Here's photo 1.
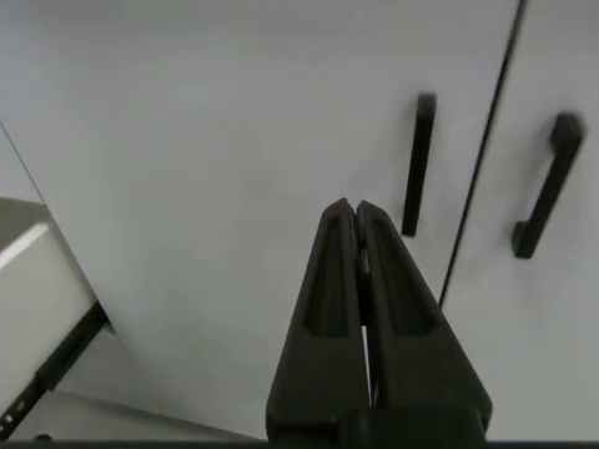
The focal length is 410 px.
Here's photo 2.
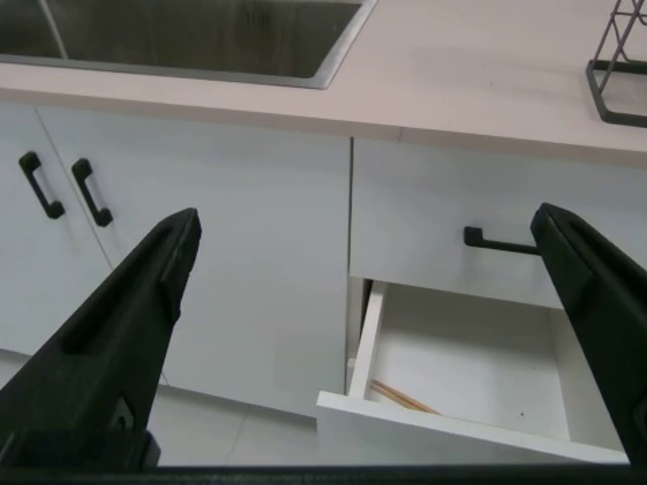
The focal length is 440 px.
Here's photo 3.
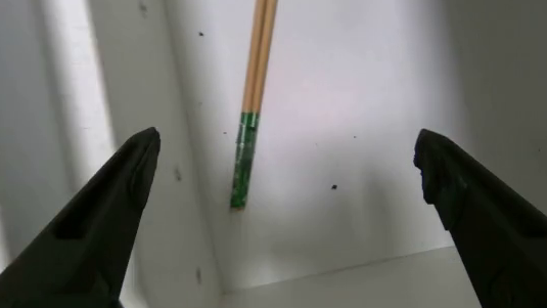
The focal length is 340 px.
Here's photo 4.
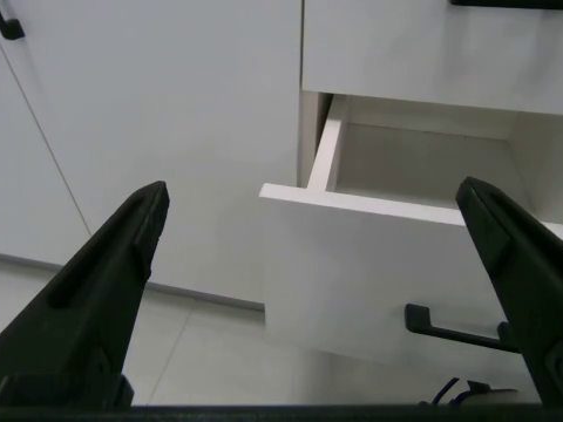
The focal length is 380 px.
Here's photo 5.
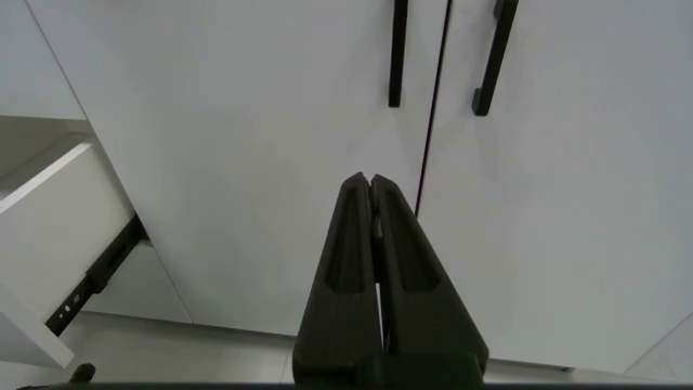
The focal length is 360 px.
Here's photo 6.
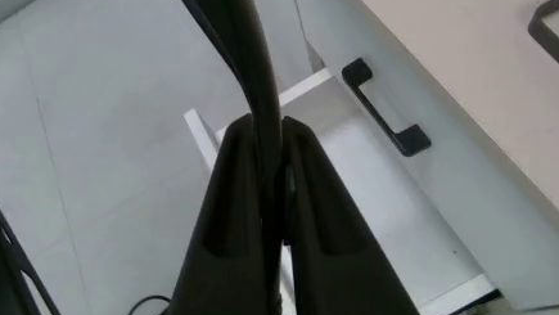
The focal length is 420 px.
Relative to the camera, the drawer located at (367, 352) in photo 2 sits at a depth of 559 mm.
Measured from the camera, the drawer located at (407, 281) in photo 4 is 329 mm away.
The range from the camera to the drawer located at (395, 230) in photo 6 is 607 mm.
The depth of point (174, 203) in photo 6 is 1125 mm.
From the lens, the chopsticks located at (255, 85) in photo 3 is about 254 mm away.
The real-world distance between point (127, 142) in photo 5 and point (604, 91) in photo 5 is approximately 520 mm.
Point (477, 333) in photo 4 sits 351 mm from the camera.
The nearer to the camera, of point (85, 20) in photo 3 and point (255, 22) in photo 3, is point (85, 20) in photo 3.
